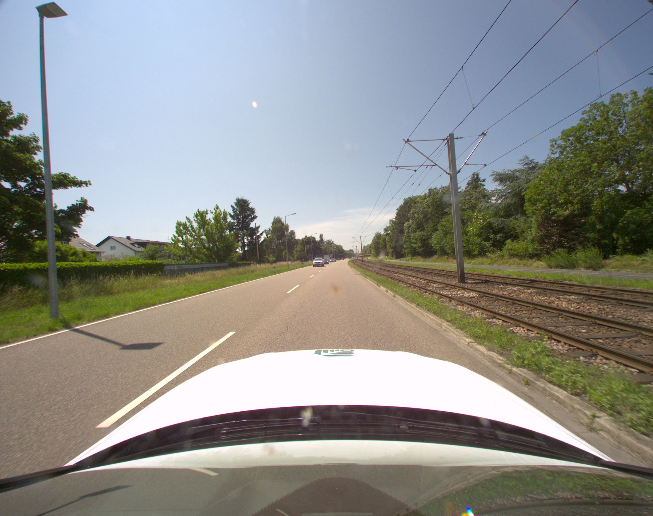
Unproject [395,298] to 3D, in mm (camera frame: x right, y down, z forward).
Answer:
(2283, 1488, 8719)

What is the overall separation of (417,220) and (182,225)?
4065 cm

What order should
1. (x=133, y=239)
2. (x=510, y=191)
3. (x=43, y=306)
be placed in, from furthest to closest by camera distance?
(x=133, y=239) → (x=510, y=191) → (x=43, y=306)

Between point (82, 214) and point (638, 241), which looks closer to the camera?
point (82, 214)

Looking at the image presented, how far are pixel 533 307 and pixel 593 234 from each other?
1605 centimetres

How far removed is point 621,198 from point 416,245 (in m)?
30.1

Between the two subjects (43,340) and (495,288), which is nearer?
(43,340)

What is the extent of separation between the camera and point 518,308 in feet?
20.9

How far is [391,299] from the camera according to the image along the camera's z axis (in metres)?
8.53

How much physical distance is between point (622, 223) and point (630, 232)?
68 cm

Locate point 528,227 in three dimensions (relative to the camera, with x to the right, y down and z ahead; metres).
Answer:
(17.65, -2.58, 21.79)

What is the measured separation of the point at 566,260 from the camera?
16969mm

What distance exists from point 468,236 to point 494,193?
20.2 ft

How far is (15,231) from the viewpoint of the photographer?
11203mm

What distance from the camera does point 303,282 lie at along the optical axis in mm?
15718

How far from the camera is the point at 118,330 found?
5530mm

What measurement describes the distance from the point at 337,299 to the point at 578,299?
690cm

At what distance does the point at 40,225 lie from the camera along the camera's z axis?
1169 centimetres

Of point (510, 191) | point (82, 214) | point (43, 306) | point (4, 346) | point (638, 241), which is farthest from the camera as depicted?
point (510, 191)

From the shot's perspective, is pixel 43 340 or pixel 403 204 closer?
pixel 43 340

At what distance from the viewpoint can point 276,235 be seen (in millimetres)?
70035

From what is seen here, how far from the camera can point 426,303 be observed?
23.1 feet

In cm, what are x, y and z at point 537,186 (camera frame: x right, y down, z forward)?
(1628, -548, 1925)
